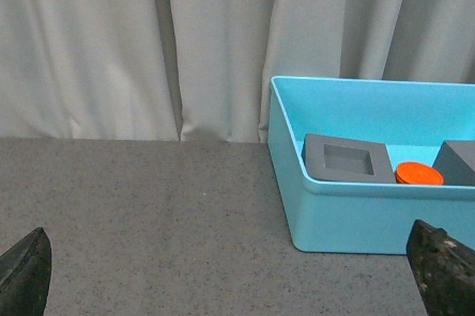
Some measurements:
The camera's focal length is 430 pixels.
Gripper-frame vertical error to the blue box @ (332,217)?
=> Down 193 mm.
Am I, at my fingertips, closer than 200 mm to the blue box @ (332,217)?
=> No.
